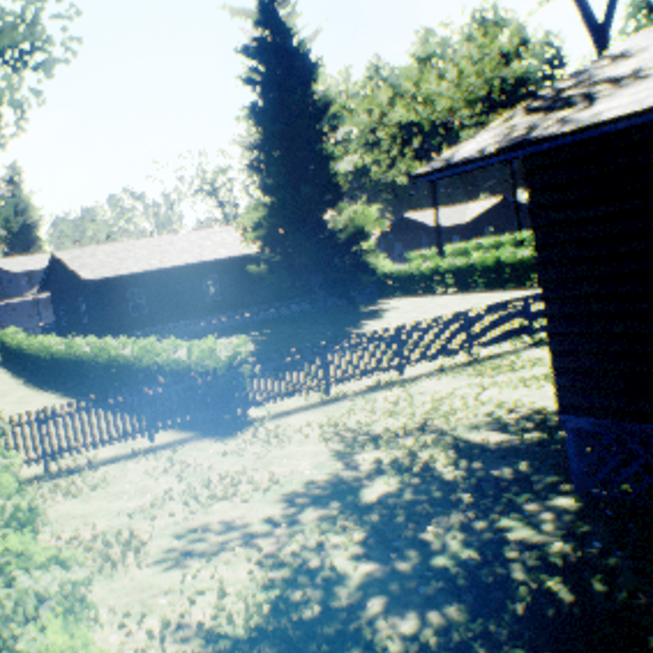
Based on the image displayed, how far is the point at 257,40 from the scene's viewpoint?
139 feet

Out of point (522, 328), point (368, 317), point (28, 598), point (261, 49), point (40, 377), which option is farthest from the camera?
point (261, 49)

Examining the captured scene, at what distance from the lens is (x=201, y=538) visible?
10.3 m

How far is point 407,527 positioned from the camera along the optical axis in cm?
990

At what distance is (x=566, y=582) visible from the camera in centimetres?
801

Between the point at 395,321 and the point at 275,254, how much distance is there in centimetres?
1207

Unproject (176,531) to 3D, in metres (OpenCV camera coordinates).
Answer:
(-2.26, 3.05, 10.69)

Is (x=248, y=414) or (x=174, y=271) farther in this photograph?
(x=174, y=271)

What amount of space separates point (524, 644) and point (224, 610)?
3.07m

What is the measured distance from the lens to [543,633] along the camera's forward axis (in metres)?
6.99

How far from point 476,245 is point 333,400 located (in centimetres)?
6431

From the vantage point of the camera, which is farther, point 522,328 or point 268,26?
point 268,26

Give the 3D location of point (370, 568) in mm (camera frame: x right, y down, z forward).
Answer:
(439, 2814, 8772)

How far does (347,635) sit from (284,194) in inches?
1469

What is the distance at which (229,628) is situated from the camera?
7.62 metres

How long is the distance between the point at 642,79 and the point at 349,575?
6.25 m

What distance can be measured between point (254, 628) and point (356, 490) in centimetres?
438

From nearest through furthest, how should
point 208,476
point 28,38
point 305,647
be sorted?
1. point 305,647
2. point 208,476
3. point 28,38

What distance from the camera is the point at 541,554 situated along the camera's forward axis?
8.58 metres

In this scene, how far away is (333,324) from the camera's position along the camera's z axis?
39.2 m

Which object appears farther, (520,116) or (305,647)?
(520,116)

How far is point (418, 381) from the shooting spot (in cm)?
1991

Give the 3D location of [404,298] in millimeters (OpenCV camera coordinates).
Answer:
(4547, -1717, 48720)
